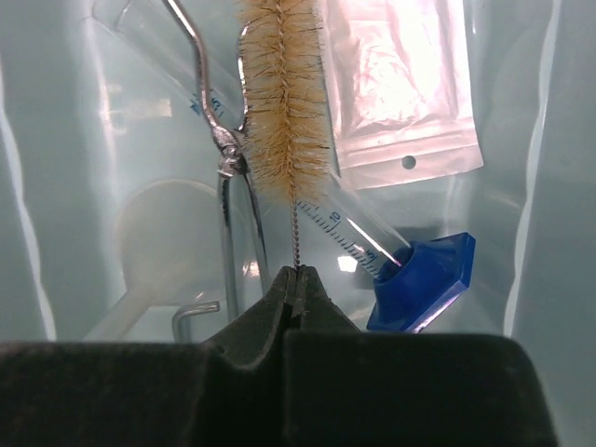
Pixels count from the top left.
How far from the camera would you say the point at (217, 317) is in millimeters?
197 millimetres
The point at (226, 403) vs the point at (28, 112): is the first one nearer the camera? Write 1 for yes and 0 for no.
1
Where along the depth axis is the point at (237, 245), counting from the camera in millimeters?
185 millimetres
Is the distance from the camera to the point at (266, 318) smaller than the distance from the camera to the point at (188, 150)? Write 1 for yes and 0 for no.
1
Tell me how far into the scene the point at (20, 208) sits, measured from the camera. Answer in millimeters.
191 millimetres
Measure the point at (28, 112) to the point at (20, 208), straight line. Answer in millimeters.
44 millimetres
